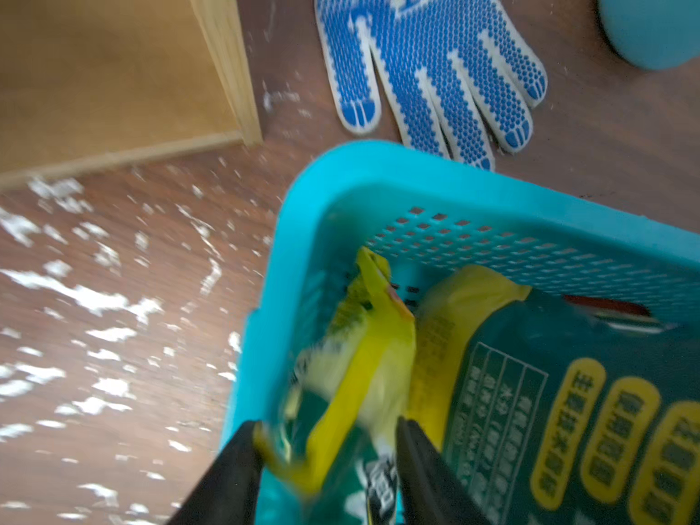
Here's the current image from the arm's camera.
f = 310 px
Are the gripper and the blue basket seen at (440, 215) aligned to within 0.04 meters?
No
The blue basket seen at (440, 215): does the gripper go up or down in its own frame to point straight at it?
up
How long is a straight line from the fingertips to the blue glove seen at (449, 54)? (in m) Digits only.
0.239
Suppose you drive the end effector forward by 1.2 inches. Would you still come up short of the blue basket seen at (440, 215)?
Yes
